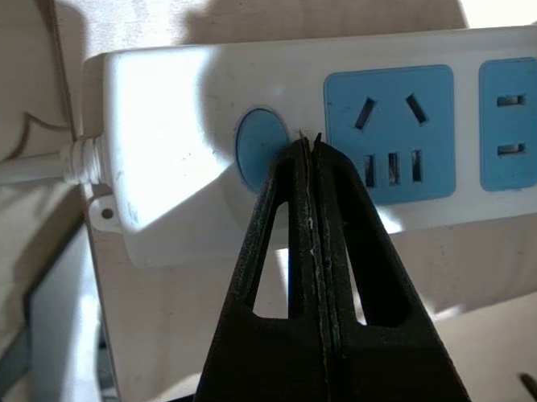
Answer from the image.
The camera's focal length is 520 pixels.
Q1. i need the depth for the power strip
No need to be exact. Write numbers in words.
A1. Thirteen centimetres

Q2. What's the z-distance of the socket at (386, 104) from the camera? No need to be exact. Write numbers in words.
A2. Thirteen centimetres

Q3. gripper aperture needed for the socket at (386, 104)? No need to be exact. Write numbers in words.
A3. Three centimetres

